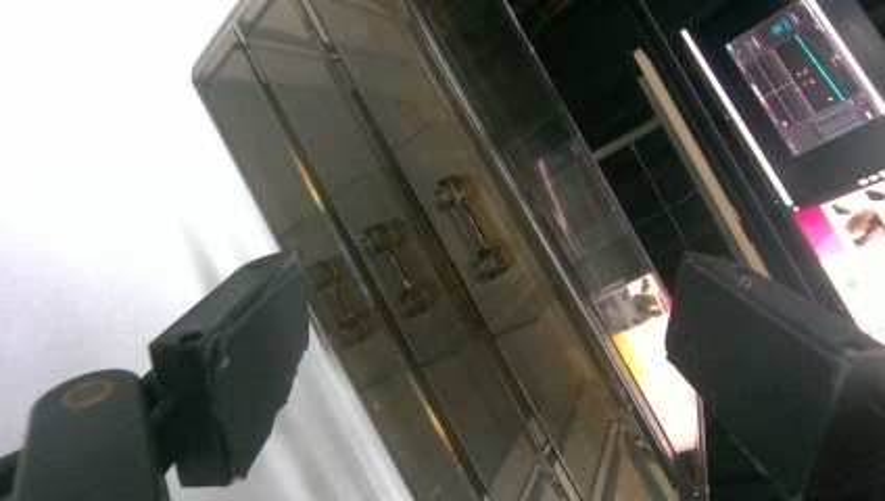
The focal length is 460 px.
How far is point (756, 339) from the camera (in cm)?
7.0
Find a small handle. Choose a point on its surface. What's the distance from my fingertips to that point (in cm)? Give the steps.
Where the fingertips would meet: at (477, 276), depth ≈ 11.2 cm
Small handle: at (489, 264), depth ≈ 14.8 cm
Forward = object depth − fingertip depth = 14.8 − 11.2 = 3.6 cm
Right of the fingertips ≈ 0.7 cm
Down from the fingertips ≈ -0.2 cm
Distance = √(forward² + right² + down²) = √(3.6² + 0.7² + (-0.2)²) = 3.7 cm
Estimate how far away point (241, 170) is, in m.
0.191
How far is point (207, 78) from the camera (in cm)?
18.8
